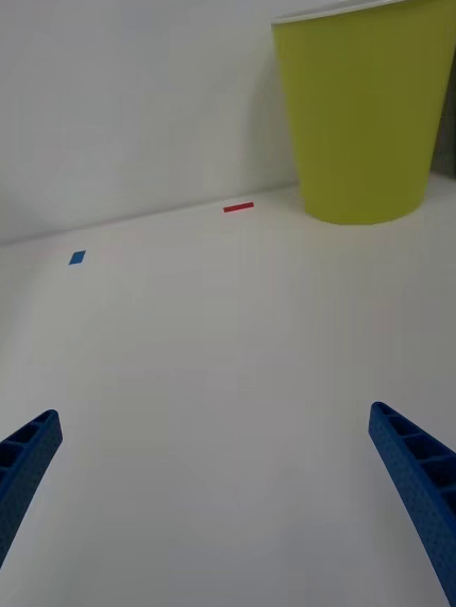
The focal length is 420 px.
- the green bin at 369,106 depth (from camera): 433mm
- estimated depth of pixel 435,269: 422mm
- direct distance pixel 173,119–the green bin at 369,106: 281mm
